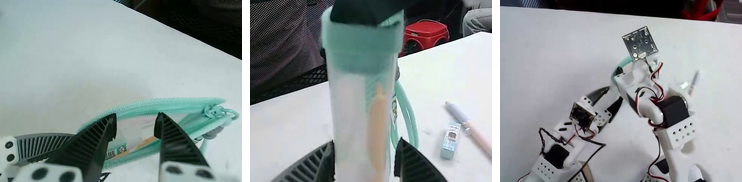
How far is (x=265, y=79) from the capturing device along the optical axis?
74.0 centimetres

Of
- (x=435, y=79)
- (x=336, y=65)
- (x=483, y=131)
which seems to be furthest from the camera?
(x=435, y=79)

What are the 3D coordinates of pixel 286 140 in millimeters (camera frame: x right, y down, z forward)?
(-137, 80, 395)

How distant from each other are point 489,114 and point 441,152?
0.443 ft

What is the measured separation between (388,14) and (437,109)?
0.382m

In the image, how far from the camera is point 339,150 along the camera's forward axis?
125mm

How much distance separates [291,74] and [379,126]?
72.2 cm

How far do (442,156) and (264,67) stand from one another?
23.01 inches

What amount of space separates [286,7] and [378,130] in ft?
2.141

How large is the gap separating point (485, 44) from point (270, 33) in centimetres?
59.0

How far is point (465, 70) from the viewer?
0.572m

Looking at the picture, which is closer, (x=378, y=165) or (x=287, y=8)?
(x=378, y=165)

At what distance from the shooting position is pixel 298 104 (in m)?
0.494

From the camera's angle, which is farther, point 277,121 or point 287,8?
point 287,8

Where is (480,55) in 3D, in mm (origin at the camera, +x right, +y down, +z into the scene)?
(267, -87, 639)

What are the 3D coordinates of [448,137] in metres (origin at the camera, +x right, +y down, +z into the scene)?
(0.107, 0.064, 0.355)

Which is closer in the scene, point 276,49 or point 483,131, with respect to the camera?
point 483,131

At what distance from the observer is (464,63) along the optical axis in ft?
1.971

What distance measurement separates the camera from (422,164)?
11.7cm

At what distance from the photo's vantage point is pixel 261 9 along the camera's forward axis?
24.84 inches

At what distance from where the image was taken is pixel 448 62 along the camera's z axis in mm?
616

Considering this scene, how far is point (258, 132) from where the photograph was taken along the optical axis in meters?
0.423

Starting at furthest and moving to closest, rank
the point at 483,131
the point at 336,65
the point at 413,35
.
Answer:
the point at 413,35, the point at 483,131, the point at 336,65
